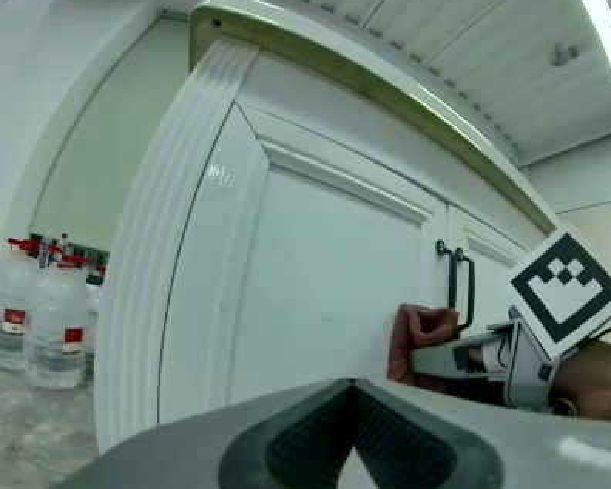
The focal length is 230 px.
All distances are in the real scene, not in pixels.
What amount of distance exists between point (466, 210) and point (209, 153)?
1.129ft

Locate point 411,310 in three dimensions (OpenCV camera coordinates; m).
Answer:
(0.103, 0.066, 0.207)

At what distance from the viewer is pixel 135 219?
161 millimetres

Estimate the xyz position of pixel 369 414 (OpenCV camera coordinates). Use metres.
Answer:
(0.026, 0.074, 0.083)

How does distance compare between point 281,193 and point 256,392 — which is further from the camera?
point 281,193

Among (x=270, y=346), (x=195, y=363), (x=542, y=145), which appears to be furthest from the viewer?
(x=542, y=145)

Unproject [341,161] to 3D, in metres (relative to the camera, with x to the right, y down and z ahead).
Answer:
(0.036, -0.087, 0.234)

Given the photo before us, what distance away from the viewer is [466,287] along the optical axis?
27.1cm

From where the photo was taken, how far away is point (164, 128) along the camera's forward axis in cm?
17.9

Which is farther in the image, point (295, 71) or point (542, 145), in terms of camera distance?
point (542, 145)

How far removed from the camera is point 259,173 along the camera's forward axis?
202 mm

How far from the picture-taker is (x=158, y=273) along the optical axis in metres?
0.159

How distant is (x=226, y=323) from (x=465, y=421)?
16.2cm

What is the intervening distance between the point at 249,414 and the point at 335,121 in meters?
0.266

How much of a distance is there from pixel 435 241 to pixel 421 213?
0.133ft

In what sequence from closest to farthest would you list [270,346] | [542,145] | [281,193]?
1. [270,346]
2. [281,193]
3. [542,145]

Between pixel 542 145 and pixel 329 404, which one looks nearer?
pixel 329 404

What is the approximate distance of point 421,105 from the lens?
0.258 meters

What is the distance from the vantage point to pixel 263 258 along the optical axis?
193mm

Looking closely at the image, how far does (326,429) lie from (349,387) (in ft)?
0.073

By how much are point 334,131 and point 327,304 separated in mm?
179

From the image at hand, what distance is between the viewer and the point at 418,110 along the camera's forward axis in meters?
0.265

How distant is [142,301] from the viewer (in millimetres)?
152
